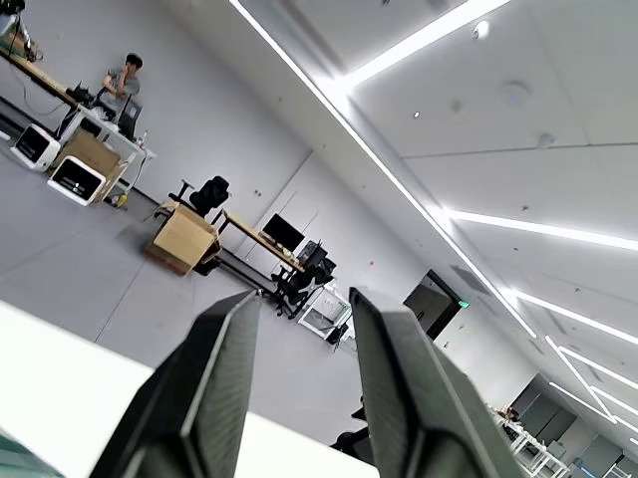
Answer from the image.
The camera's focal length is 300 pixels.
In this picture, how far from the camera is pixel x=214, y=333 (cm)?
6.9
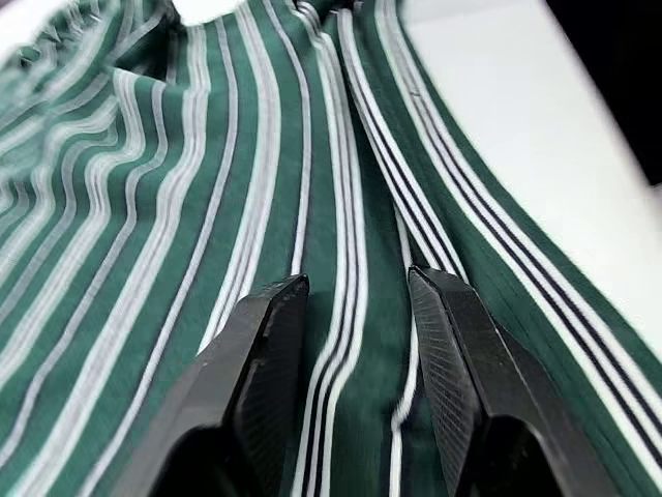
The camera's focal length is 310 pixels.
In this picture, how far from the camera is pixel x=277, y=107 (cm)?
14.0
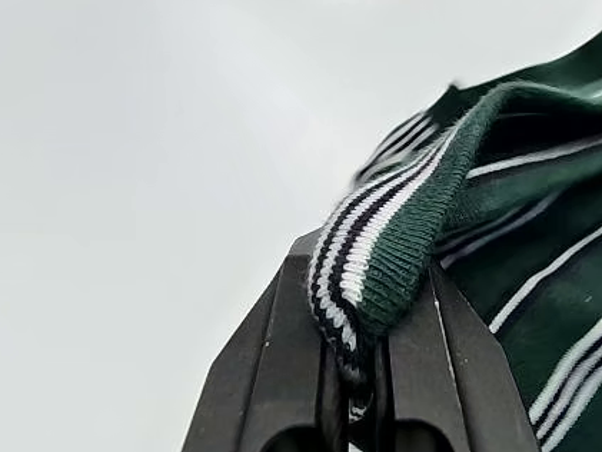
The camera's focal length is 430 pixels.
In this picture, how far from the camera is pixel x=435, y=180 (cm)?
8.1
